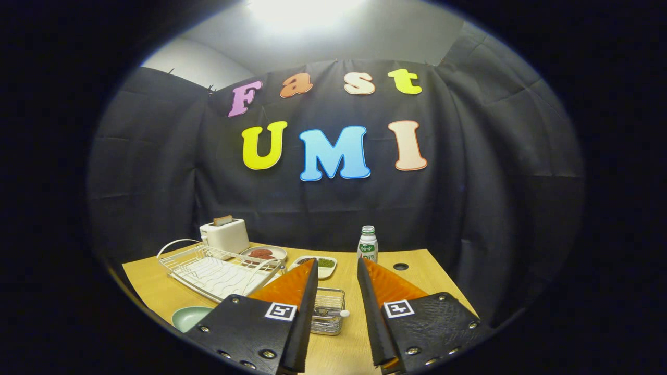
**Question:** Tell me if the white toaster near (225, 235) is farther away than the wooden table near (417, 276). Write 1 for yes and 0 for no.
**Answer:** 1

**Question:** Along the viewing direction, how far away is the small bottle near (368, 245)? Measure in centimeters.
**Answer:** About 45.6 centimeters.

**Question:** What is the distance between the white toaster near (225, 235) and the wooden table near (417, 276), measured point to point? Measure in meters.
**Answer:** approx 0.726 meters

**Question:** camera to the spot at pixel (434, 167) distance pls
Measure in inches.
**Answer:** Around 29.0 inches.

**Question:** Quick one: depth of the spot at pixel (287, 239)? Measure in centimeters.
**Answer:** Approximately 85.7 centimeters.

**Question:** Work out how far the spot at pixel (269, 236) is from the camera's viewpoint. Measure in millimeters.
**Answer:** Approximately 866 millimeters.

